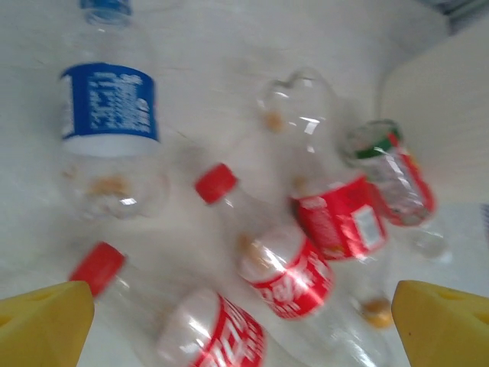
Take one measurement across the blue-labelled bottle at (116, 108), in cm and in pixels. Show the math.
True size ≈ 5.1 cm
Endpoints: (63, 109), (155, 108)
Size in the image = sqrt((155 - 63)^2 + (109 - 108)^2) = 92 px
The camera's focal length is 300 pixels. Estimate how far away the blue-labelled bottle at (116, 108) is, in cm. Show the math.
Depth = focal length * true size / size in the image = 300 * 5.1 / 92 = 16.6 cm
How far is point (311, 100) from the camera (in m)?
0.341
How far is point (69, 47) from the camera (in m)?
0.213
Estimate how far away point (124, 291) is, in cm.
21.0
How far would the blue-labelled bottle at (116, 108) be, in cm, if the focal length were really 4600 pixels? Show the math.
Depth = focal length * true size / size in the image = 4600 * 5.1 / 92 = 255.0 cm
